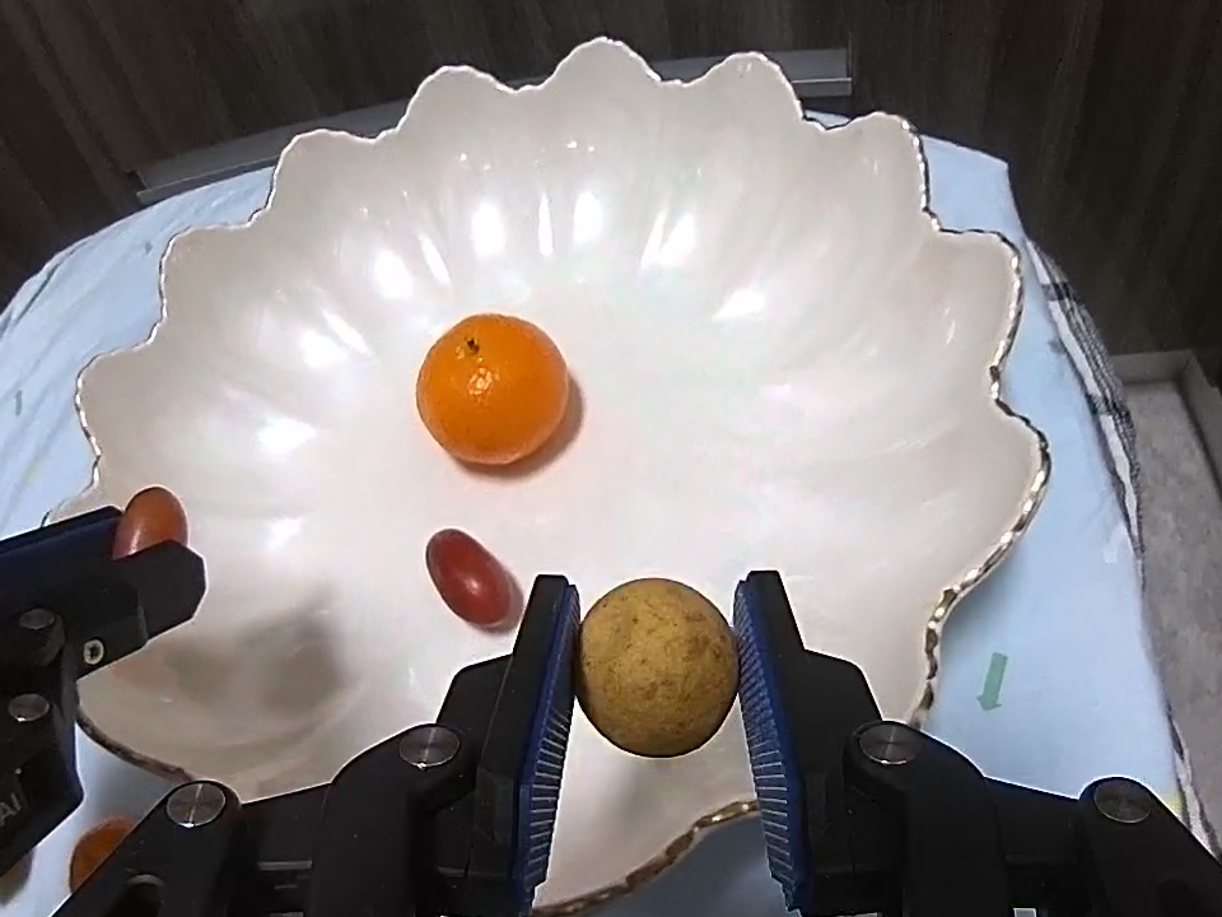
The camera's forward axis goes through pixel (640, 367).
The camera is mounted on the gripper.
1. Give the 3D coordinates of the mandarin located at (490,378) relative to the camera origin, in mm, with the axis convention x right, y down, z forward.
(-47, -3, 221)
